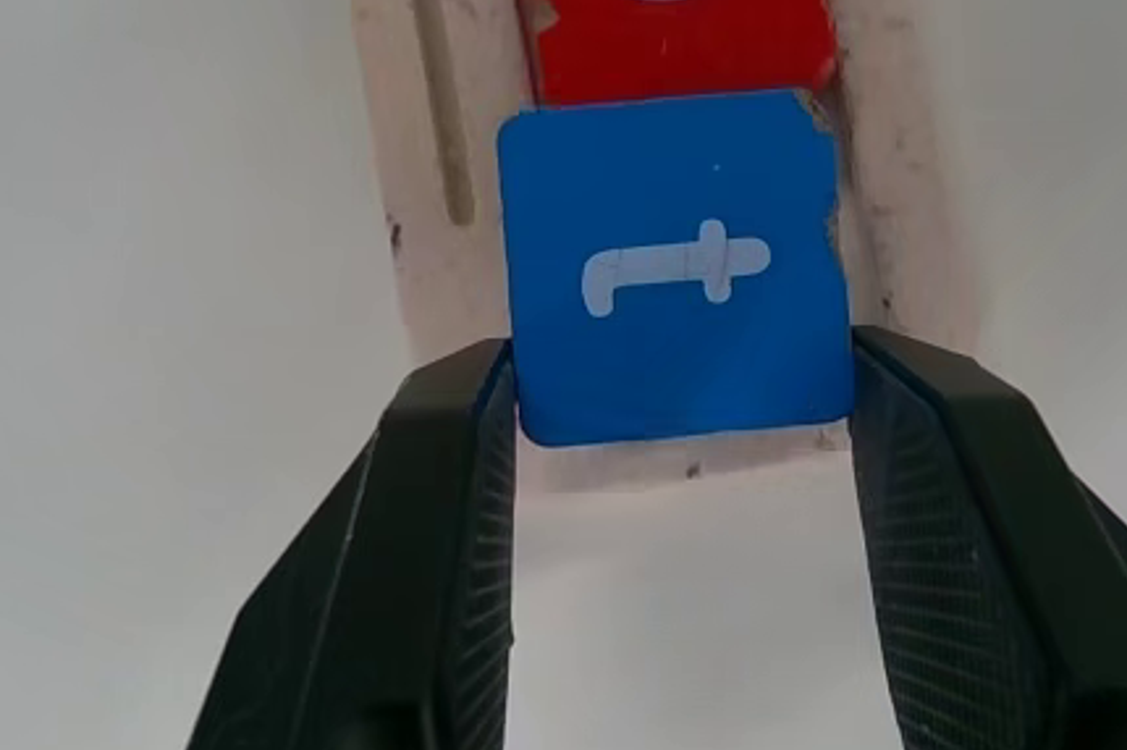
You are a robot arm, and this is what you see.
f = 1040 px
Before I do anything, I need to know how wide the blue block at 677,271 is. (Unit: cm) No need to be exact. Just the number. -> 3
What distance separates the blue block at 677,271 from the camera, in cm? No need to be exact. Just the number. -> 9
